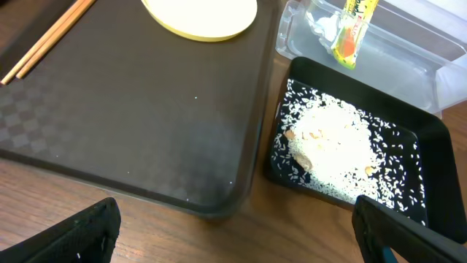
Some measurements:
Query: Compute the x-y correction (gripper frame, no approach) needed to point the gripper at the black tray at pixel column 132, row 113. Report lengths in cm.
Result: left 11.8 centimeters, then down 2.7 centimeters
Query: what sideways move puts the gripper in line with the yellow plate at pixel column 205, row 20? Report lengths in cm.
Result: left 4.2 centimeters
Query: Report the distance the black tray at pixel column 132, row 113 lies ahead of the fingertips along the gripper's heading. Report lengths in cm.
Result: 18.8 centimeters
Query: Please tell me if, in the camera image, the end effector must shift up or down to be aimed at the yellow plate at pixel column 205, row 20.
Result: up
